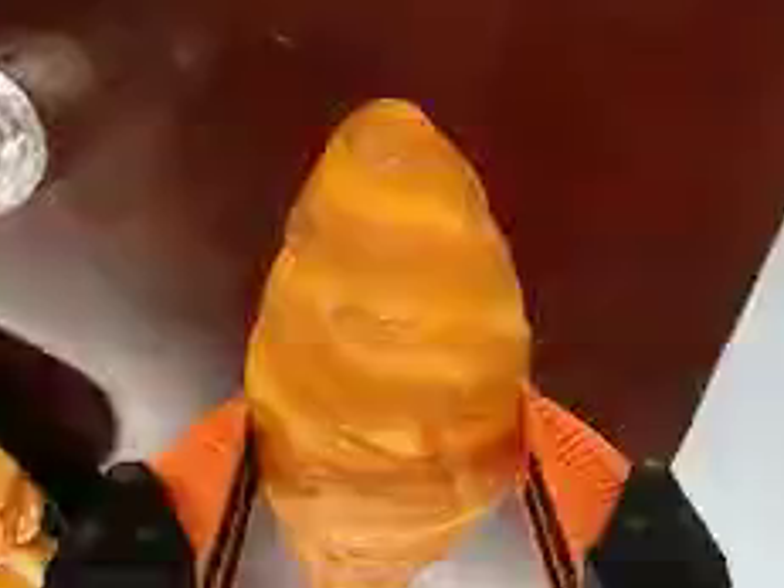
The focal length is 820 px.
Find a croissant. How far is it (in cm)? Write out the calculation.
Location: (388, 351)
Edge pixels: (249, 356), (527, 356)
Span in the image = 527 - 249 = 278 px
Actual span ≈ 6.0 cm
Depth = focal length · actual span / span in the image = 820 · 6.0 / 278 = 17.7 cm
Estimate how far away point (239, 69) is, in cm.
29.9
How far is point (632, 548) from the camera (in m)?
0.135
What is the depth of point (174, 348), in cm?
36.6
